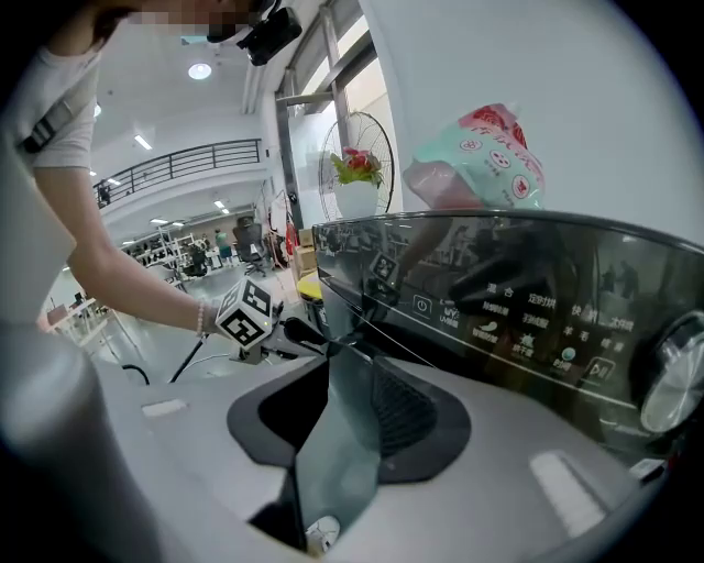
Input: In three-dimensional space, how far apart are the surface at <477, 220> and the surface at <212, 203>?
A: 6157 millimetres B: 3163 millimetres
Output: A
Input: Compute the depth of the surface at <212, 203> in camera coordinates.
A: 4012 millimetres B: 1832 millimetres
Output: A
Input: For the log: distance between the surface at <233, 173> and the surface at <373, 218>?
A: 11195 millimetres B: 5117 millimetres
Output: B
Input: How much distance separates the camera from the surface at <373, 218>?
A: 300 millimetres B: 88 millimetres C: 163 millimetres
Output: C
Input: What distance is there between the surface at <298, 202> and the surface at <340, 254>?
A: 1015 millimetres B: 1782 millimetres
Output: B
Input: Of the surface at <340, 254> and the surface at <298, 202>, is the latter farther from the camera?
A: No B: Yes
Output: B
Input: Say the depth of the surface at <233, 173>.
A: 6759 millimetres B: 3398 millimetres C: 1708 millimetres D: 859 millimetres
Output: B
